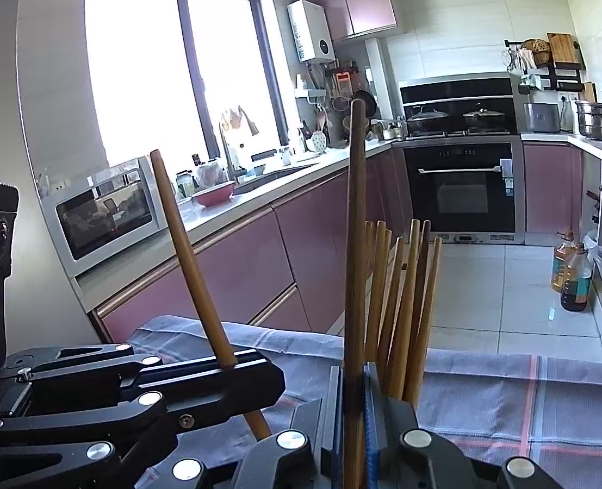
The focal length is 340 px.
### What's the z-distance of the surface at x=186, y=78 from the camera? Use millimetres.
1645

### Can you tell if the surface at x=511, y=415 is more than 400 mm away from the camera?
no

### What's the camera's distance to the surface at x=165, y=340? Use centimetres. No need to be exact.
49

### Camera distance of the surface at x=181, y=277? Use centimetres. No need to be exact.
87

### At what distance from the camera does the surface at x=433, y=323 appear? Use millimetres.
1511

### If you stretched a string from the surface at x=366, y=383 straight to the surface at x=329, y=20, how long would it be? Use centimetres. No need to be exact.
296

